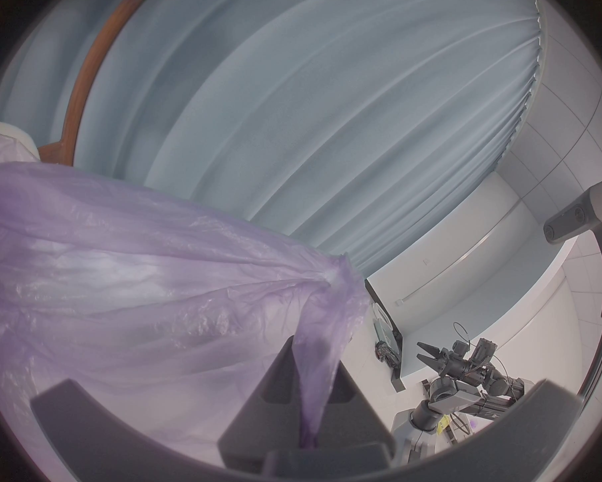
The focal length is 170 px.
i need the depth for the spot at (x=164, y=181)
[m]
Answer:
0.252 metres
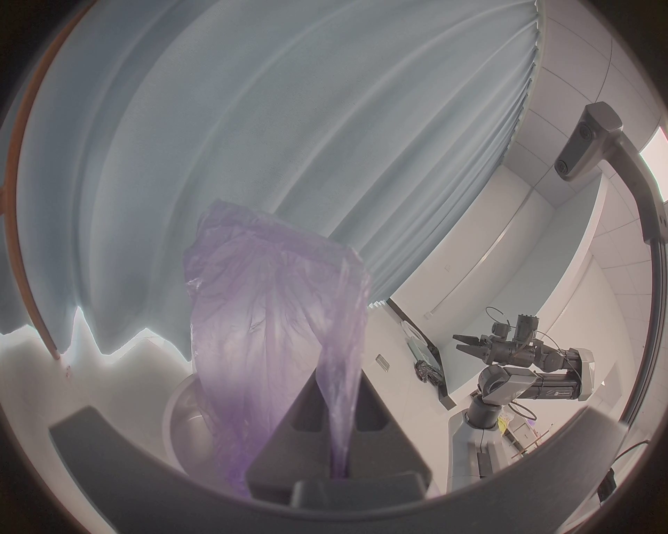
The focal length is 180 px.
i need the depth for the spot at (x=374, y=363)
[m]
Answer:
1.033 metres
